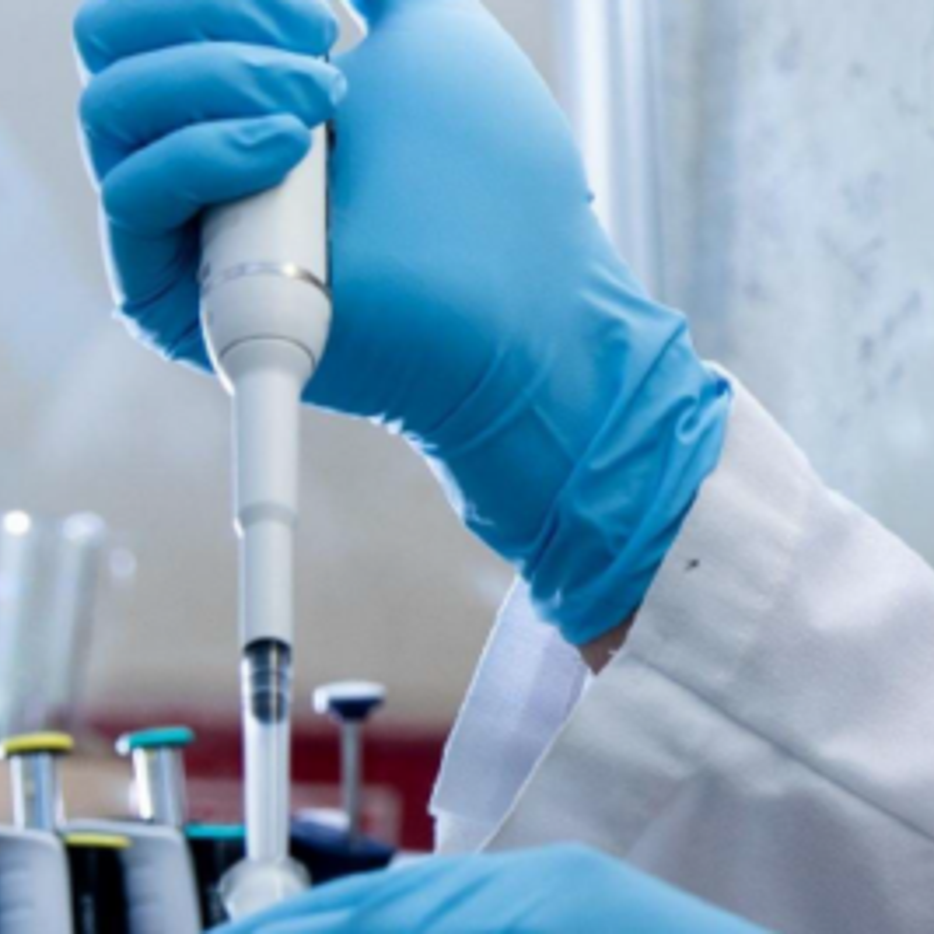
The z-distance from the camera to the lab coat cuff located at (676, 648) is 80.4 cm.
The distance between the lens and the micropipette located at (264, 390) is 70.2 cm.
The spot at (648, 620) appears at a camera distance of 80.4 cm.
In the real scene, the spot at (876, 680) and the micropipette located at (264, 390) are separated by 21.6 cm, point to point.
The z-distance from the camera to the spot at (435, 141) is 82.7 cm.
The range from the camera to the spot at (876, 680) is 81.4 cm.
